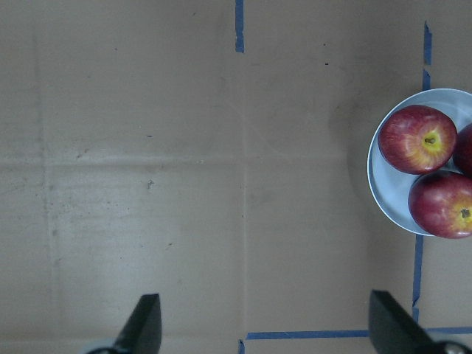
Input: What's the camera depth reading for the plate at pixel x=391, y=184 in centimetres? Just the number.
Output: 43.3
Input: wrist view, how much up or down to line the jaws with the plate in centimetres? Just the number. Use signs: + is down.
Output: -2.1
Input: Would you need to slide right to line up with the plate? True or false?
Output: True.
